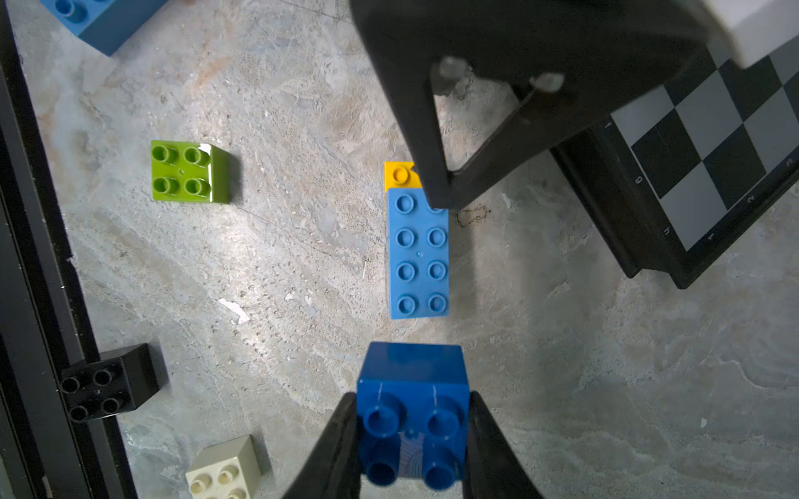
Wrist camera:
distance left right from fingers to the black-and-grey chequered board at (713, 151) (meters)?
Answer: Something like 0.207m right.
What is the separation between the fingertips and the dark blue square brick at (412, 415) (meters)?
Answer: Approximately 0.019m.
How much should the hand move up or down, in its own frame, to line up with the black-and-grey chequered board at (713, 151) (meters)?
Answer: Move 0.057m up.
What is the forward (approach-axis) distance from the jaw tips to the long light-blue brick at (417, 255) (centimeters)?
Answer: Still 6.3cm.
